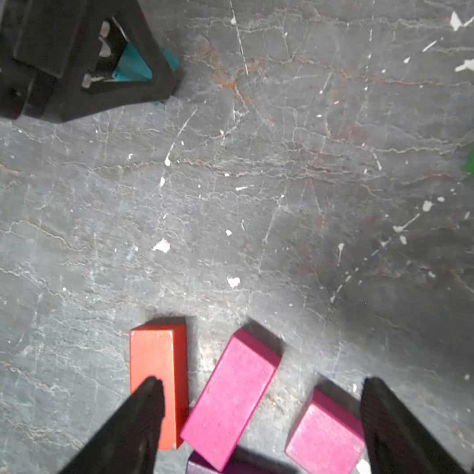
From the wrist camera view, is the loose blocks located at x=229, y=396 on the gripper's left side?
yes
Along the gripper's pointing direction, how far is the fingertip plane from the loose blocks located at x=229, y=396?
4.0 cm
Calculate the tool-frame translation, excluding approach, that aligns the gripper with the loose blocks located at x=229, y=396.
left: 2.0 cm; down: 6.0 cm
